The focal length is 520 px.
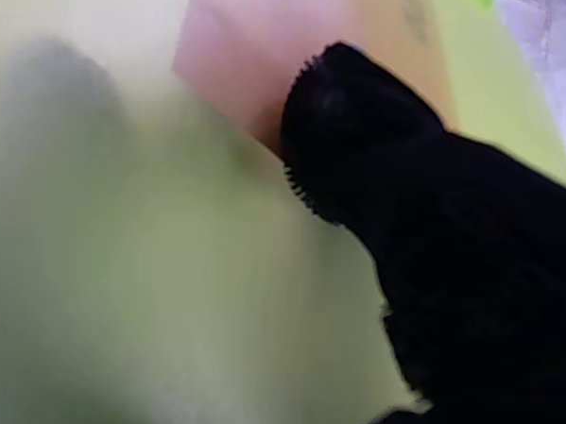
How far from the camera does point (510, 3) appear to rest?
80.6cm

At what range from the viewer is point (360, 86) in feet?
0.274

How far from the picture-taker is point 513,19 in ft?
2.633

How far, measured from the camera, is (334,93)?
84 mm
